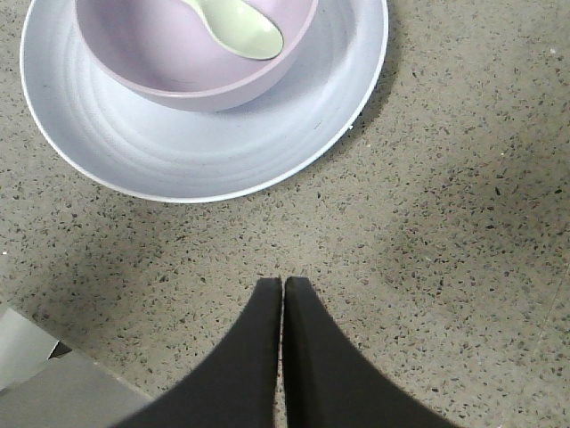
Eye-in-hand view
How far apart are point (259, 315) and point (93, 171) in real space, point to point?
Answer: approx. 0.181 metres
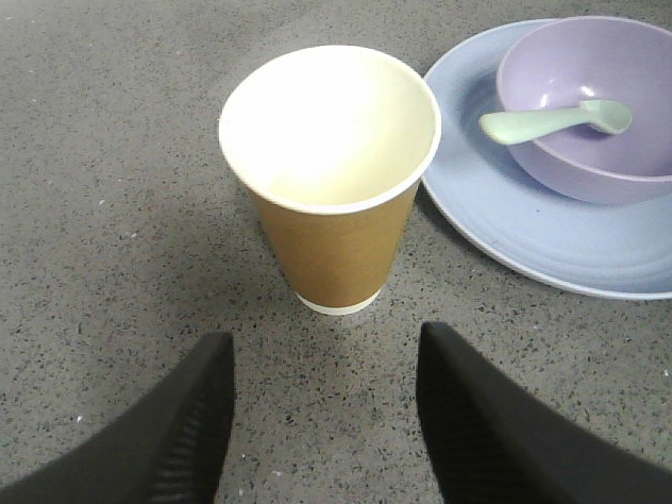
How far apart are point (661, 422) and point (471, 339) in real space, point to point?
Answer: approx. 0.098 metres
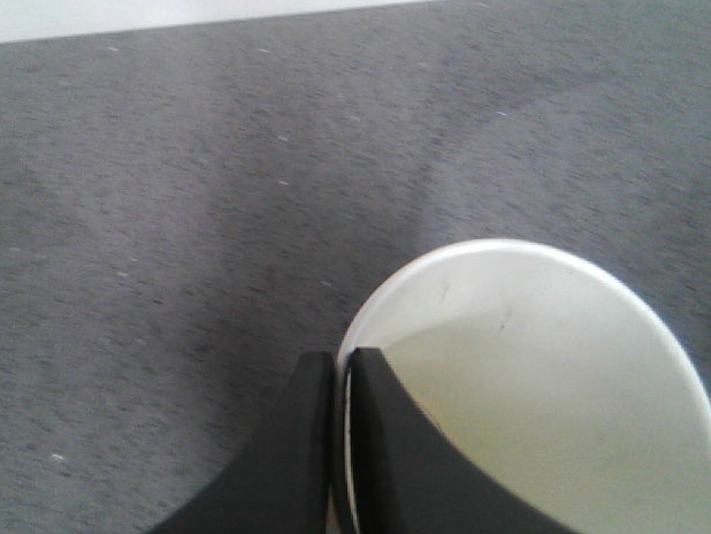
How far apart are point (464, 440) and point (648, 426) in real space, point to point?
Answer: approx. 0.051 metres
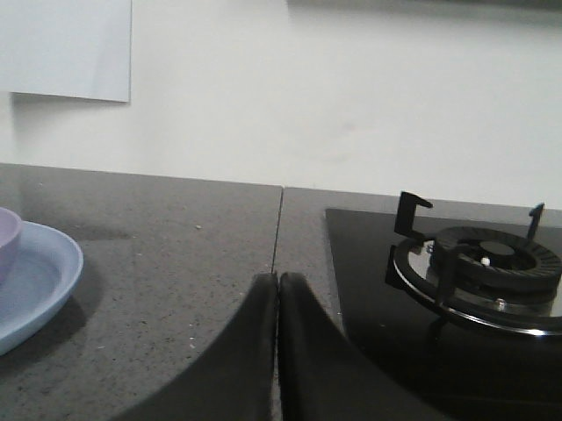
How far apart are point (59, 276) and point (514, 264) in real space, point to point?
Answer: approx. 0.404 metres
